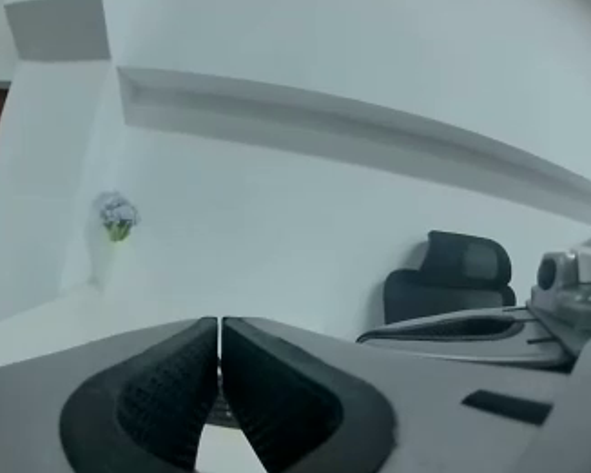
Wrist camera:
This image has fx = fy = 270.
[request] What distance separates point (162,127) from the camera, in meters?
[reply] 0.793 meters
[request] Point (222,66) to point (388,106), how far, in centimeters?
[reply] 51.5 centimeters
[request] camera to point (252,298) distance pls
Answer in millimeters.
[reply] 898 millimeters
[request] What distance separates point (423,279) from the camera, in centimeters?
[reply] 90.9 centimeters
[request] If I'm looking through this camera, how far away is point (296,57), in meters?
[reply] 0.711 meters
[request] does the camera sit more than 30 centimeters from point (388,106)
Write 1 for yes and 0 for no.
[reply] 1
